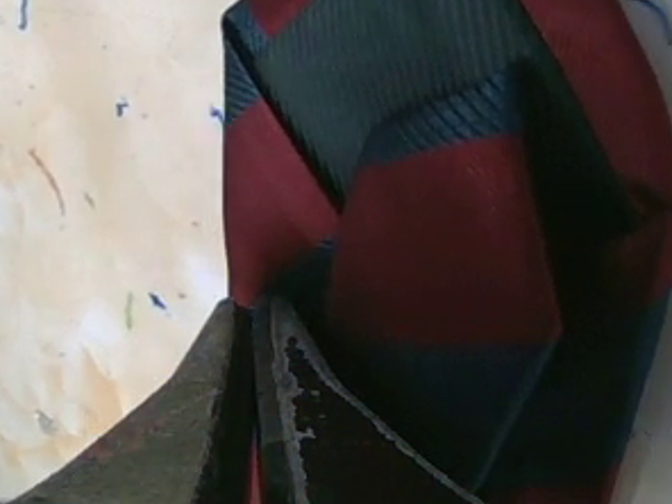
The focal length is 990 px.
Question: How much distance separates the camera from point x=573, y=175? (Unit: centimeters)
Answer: 10.9 cm

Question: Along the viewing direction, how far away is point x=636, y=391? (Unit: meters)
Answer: 0.115 m

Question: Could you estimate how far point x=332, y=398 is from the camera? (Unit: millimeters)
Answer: 104 mm

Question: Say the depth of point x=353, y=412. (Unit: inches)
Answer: 3.9 in

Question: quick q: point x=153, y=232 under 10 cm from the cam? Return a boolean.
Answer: false

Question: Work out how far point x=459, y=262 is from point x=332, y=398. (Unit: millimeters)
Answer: 24 mm

